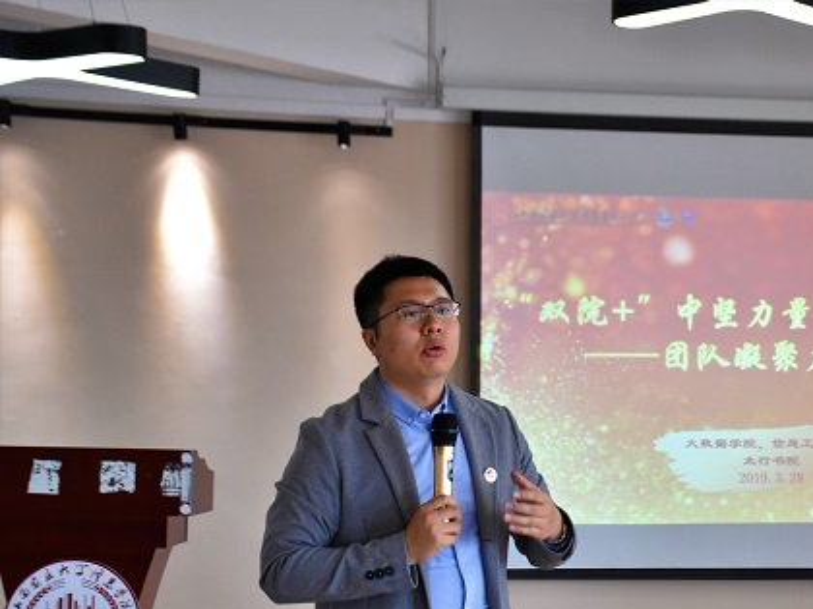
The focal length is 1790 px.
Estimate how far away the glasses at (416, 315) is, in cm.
333.0
